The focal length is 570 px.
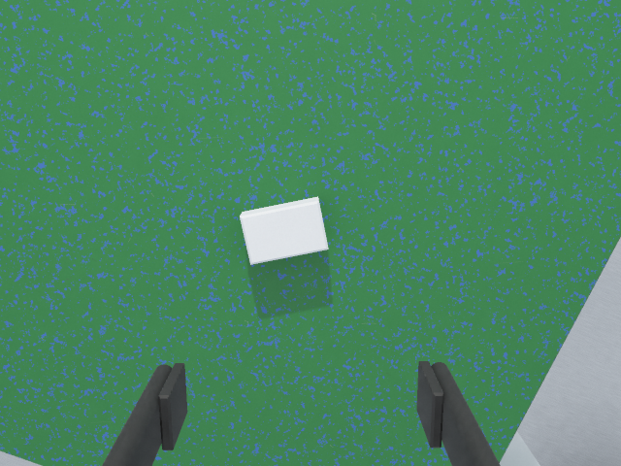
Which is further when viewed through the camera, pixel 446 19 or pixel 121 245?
pixel 121 245

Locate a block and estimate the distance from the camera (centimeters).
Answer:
[283,230], 34.6 centimeters

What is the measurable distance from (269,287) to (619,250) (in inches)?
37.12

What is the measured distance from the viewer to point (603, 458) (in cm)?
117.8

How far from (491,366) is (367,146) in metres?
0.171

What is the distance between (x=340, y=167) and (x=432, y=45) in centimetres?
9.1

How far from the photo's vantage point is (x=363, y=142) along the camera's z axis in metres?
0.355

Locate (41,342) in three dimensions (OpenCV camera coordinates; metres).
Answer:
(-0.179, 0.072, 0.379)

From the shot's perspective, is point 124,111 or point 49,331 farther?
point 49,331

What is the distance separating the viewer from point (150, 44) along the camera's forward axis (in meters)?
0.342

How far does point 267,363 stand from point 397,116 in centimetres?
18.3

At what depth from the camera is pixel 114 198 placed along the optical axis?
1.182 ft

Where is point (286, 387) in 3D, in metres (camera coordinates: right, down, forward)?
(-0.016, 0.105, 0.388)

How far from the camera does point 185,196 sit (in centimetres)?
36.0

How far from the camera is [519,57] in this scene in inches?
13.61

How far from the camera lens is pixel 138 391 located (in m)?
0.387

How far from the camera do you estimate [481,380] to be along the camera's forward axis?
1.275 feet

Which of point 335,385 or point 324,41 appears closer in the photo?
point 324,41
